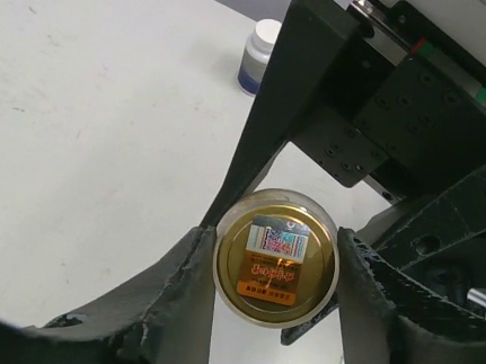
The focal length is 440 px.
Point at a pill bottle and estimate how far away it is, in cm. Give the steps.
Location: (275, 264)
Opposite edges: (276, 189), (276, 327)
Apparent size = 327 − 189 = 138 px
Physical size ≈ 4.3 cm
Distance from the camera = focal length × physical size ÷ apparent size = 440 × 4.3 ÷ 138 = 13.7 cm
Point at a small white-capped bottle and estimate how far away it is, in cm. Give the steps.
Location: (261, 43)
Opposite edges: (244, 90), (269, 19)
Apparent size = √((269 − 244)² + (90 − 19)²) = 75 px
Physical size ≈ 9.0 cm
Distance from the camera = focal length × physical size ÷ apparent size = 440 × 9.0 ÷ 75 = 52.8 cm
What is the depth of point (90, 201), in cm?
43.8
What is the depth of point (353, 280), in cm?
11.3
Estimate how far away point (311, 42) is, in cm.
14.2
